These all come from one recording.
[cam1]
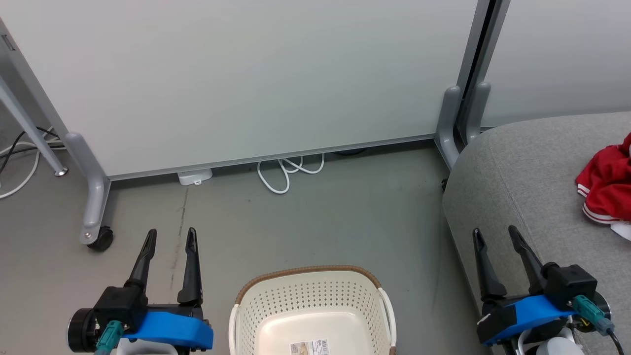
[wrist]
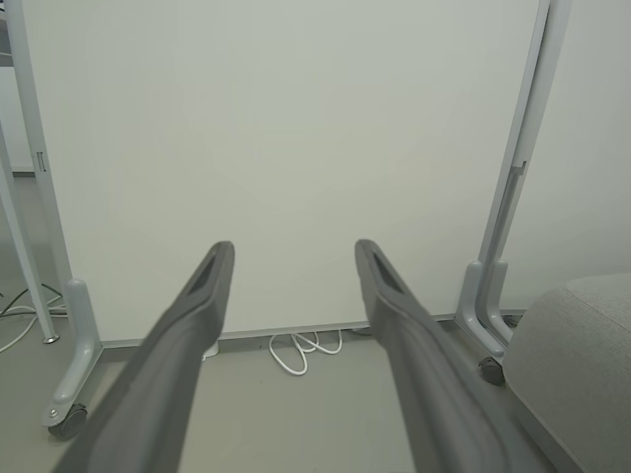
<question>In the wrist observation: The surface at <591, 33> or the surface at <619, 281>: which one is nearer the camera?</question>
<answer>The surface at <619, 281> is closest.</answer>
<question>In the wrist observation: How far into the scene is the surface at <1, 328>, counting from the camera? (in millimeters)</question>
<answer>The surface at <1, 328> sits about 858 millimeters away.</answer>
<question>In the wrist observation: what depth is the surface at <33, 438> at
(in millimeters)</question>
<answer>I'd estimate 590 millimeters.</answer>
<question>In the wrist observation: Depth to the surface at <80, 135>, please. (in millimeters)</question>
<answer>About 568 millimeters.</answer>
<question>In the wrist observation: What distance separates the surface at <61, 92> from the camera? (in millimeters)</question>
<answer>It's 534 millimeters away.</answer>
